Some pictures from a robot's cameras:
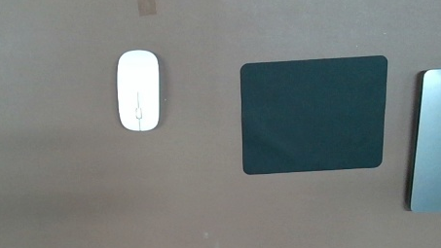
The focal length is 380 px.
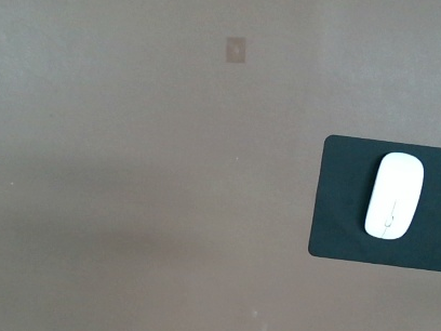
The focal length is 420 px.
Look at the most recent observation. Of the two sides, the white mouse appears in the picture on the right.
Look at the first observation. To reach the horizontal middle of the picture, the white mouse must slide right.
